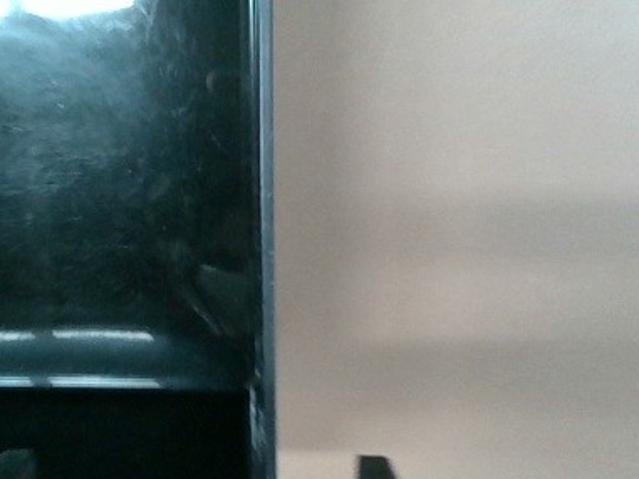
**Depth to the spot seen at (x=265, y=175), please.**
Close to 223 mm.

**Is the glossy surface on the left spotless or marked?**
Marked with scuffs and smudges

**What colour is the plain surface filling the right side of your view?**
Pale pinkish beige

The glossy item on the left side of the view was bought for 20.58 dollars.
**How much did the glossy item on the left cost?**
The glossy item on the left cost 20.58 dollars.

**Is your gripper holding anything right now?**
No, I can't see anything being held.

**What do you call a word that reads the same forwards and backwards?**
A palindrome

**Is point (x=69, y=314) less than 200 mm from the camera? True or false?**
false

